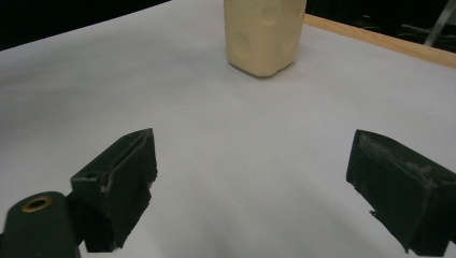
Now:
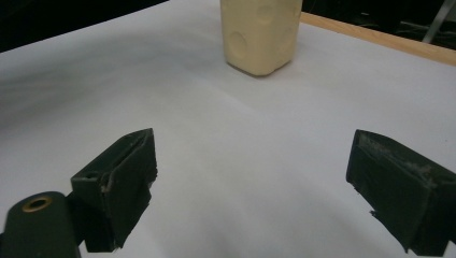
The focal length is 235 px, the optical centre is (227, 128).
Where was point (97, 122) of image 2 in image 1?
[99, 121]
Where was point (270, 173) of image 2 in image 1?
[272, 175]
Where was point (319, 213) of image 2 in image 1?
[322, 215]
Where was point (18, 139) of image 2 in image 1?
[20, 137]
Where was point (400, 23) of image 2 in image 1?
[402, 26]
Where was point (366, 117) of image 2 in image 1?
[368, 120]
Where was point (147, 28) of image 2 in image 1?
[150, 28]
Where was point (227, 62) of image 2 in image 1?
[230, 63]
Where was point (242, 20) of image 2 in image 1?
[246, 22]
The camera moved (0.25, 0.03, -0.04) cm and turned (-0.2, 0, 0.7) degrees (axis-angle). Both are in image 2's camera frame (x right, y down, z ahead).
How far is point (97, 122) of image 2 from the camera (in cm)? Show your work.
Same point in image 1: (99, 121)
Lens distortion: small
With the camera's turn undone = (99, 121) rotated by (0.2, 0, -0.7) degrees = (99, 122)
Parallax in x = 99 - 97 = 2 px, too small to triangulate
Depth by eye: about 27.2 cm
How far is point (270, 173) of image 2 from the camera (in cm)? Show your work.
Same point in image 1: (272, 175)
Lens distortion: small
With the camera's turn undone = (272, 175) rotated by (0.2, 0, -0.7) degrees = (273, 174)
Parallax in x = 273 - 270 = 3 px, too small to triangulate
Depth by eye: about 21.0 cm
